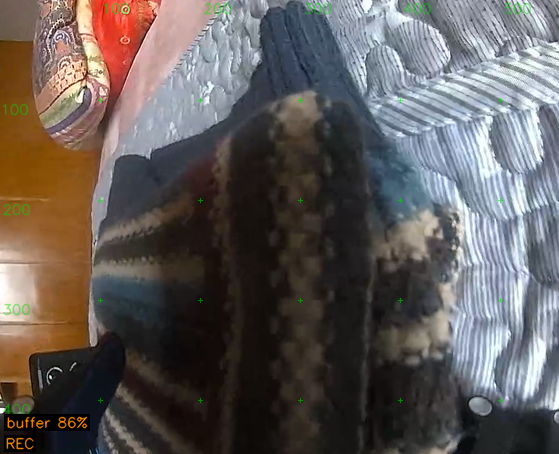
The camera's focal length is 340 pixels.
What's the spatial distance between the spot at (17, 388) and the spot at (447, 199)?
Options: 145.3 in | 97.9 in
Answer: 97.9 in
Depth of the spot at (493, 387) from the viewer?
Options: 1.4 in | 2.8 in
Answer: 2.8 in
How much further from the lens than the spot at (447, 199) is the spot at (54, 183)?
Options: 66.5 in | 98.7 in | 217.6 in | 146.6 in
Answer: 66.5 in
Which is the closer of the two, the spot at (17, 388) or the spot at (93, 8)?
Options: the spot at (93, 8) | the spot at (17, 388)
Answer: the spot at (93, 8)
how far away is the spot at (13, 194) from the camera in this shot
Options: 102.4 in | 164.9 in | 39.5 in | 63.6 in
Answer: 63.6 in
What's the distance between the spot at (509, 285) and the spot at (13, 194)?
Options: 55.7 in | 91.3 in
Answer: 91.3 in
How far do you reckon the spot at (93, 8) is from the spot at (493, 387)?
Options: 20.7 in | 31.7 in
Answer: 31.7 in
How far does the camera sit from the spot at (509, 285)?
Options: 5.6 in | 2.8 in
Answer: 2.8 in
